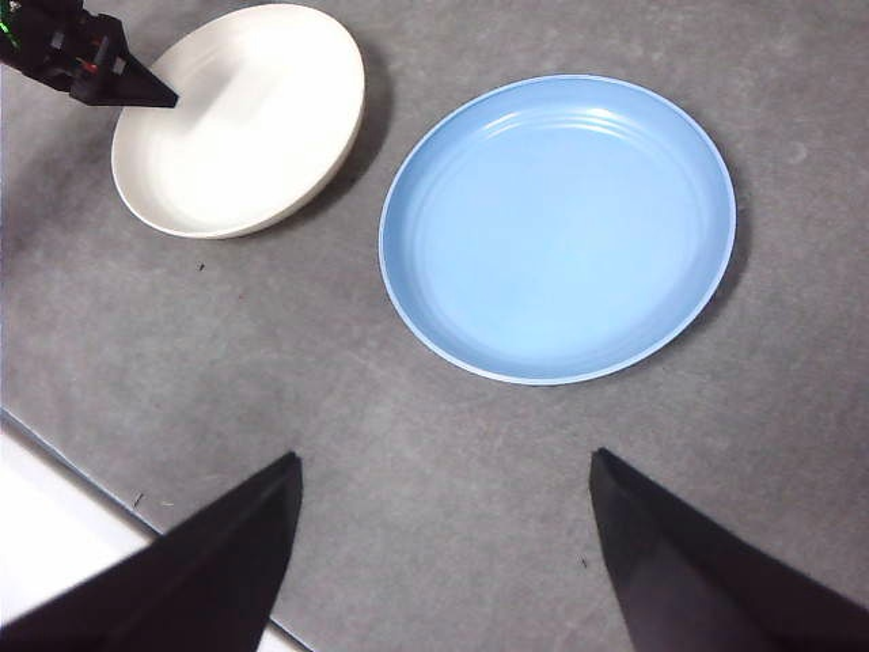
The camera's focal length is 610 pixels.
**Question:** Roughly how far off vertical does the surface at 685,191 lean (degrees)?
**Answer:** 64

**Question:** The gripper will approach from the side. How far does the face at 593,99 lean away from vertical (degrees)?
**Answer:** 52

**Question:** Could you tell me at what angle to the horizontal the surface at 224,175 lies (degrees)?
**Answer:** 5

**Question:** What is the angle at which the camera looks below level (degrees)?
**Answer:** 63

